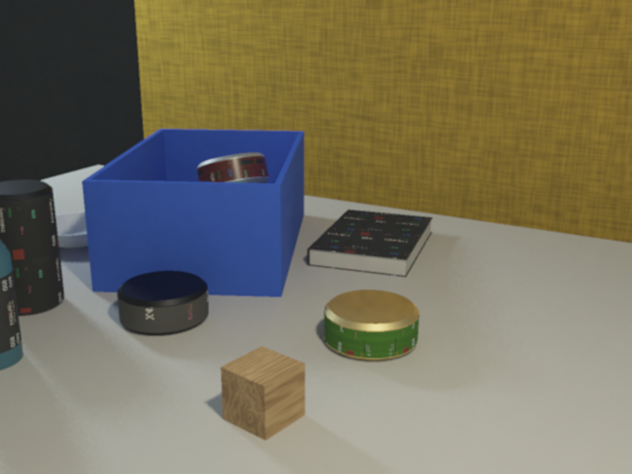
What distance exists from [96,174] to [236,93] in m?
0.599

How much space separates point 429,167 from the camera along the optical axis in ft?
3.922

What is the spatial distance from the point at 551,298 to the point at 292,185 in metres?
0.313

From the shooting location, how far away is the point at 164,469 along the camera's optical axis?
1.616 feet

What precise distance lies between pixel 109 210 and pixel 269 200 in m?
0.164

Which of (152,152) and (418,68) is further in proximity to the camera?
(418,68)

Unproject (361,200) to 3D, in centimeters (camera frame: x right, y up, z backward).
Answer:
(7.8, 6.2, -127.1)

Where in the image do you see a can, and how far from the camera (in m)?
(28, 241), 0.700 m

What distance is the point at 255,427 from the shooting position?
528 millimetres

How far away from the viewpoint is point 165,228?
75.5 centimetres

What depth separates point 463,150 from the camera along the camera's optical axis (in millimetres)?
1160

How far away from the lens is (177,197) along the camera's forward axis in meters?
0.743

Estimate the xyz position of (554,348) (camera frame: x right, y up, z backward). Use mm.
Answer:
(214, -100, -662)

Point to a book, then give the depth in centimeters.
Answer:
(371, 243), 87.2 centimeters

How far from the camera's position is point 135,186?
743 mm

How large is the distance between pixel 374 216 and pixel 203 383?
0.434 meters

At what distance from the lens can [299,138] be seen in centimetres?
96.5

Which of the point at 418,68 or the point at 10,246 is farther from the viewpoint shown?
the point at 418,68
